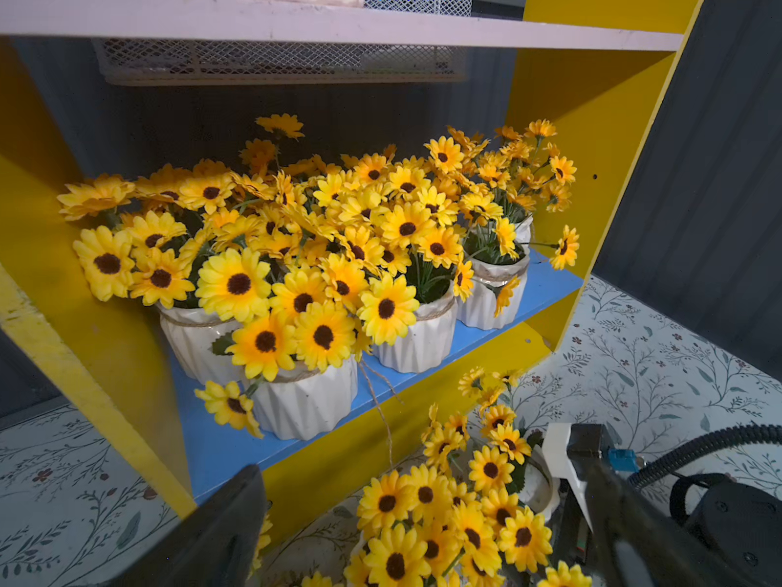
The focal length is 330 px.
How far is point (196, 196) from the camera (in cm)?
24.1
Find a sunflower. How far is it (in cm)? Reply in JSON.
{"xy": [102, 249], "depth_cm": 18.5}
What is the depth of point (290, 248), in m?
0.238
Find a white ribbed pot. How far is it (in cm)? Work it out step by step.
Pixel: (419, 351)
Opposite edges: (390, 368), (456, 312)
Size in the image = √((456 − 390)² + (368 − 312)²) = 87 px
Real size ≈ 8.1 cm
Distance = focal length × real size ÷ size in the image = 330 × 8.1 ÷ 87 = 30.7 cm
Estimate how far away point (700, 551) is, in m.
0.063
